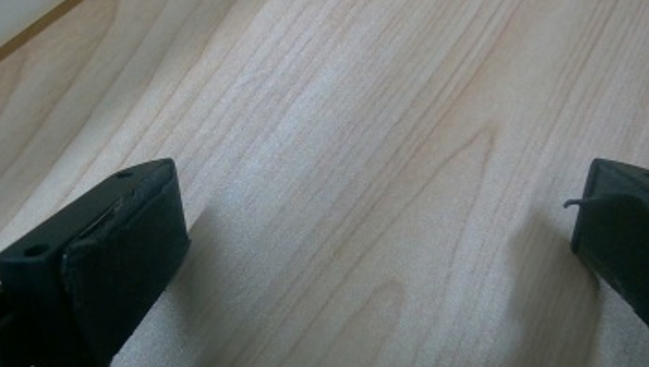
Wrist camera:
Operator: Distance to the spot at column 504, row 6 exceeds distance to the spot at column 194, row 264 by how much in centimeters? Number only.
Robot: 2.6
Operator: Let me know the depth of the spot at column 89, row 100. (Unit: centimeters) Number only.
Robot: 11.6
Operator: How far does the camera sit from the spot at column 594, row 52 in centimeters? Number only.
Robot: 11.3
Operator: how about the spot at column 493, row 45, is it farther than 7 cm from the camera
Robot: Yep
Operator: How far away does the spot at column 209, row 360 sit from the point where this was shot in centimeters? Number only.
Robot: 8.8
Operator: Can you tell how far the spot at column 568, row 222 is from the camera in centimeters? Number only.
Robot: 9.5
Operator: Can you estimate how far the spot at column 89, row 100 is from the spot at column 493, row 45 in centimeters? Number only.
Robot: 11.8
